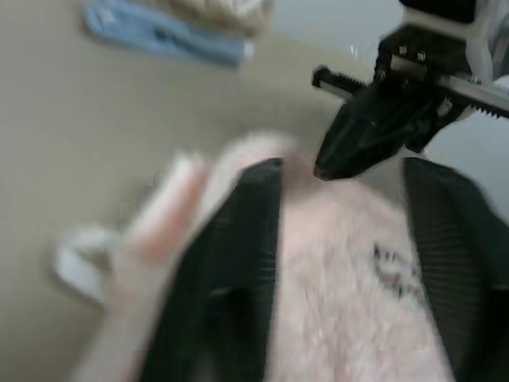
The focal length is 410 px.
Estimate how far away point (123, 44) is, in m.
0.348
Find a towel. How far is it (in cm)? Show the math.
Position in the image: (117, 18)
Edge pixels: (86, 9), (245, 58)
Apparent size = √((245 - 86)² + (58 - 9)²) = 166 px
Real size ≈ 14.1 cm
Depth = focal length · real size / apparent size = 410 · 14.1 / 166 = 34.8 cm
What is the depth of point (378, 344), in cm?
17.1
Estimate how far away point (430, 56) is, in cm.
20.1
